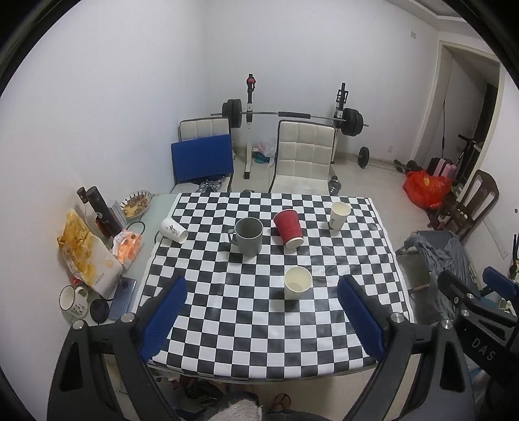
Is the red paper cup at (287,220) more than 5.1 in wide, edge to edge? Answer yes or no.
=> No.
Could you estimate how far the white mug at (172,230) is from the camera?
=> Around 63.8 cm.
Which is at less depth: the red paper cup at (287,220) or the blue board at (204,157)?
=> The red paper cup sits closer.
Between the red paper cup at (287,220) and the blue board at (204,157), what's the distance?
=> That's roughly 99.2 cm.
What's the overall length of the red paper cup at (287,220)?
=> Looks like 12.8 cm.
